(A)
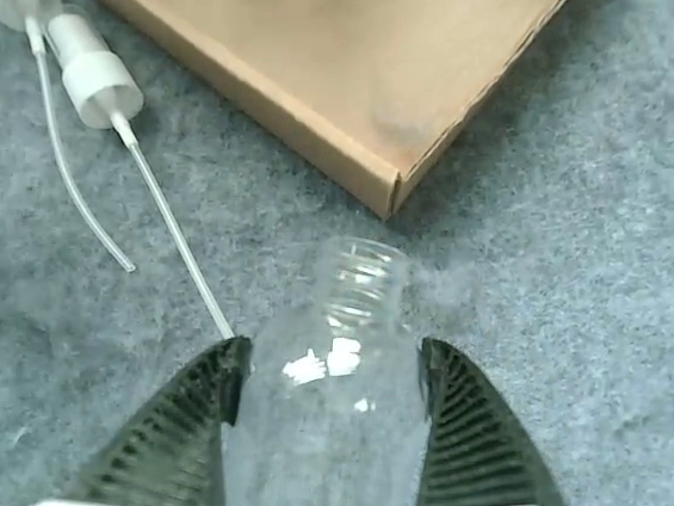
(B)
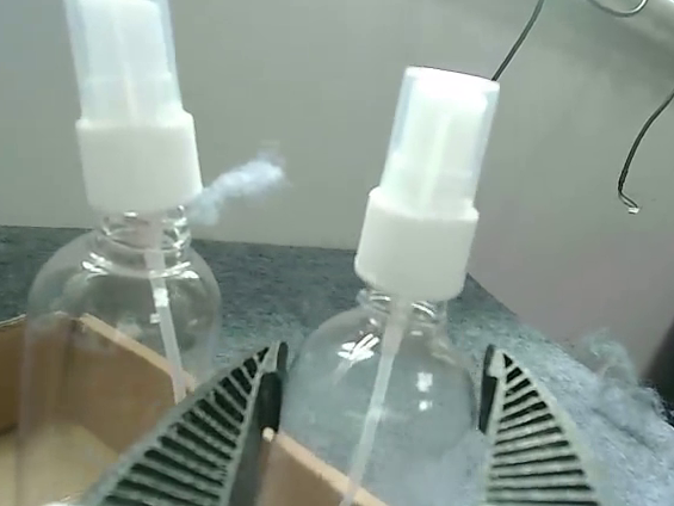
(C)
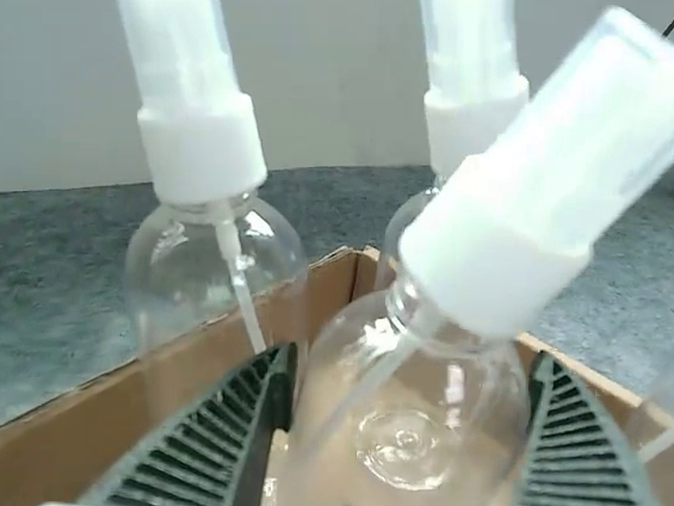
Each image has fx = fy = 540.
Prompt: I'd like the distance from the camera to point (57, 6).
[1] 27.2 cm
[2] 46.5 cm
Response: 1

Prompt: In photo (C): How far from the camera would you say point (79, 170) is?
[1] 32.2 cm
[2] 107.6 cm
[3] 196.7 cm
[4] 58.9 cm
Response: 1

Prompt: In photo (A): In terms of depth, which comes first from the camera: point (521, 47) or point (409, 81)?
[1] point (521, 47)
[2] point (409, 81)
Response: 1

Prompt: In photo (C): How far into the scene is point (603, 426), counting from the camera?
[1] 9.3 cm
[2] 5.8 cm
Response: 1

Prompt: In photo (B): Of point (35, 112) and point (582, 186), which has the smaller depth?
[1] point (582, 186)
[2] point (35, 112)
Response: 2

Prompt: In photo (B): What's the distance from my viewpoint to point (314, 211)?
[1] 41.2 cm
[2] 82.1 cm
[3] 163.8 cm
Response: 1

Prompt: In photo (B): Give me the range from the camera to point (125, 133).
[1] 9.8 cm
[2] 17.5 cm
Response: 1

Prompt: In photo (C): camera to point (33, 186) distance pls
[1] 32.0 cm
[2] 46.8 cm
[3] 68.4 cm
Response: 1

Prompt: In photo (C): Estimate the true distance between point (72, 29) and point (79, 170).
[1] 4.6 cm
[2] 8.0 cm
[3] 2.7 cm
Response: 2

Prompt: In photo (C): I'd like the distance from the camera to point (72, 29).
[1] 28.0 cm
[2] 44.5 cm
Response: 1

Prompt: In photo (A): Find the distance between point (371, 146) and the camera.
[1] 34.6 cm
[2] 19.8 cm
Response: 2

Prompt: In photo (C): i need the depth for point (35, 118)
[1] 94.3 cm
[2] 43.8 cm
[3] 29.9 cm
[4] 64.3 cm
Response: 3

